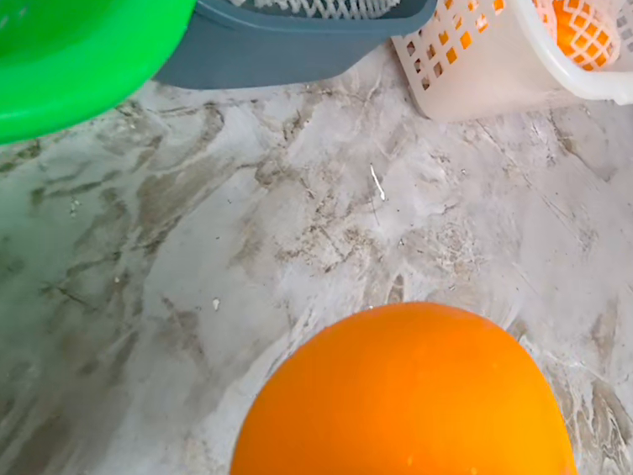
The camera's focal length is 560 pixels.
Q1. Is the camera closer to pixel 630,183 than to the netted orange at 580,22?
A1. No

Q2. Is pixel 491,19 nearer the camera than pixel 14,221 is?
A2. No

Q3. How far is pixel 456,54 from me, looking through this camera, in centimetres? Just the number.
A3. 27.4

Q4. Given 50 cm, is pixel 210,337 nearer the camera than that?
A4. Yes

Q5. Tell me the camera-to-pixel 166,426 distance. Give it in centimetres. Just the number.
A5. 20.2

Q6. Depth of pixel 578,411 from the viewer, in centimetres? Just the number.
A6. 32.2

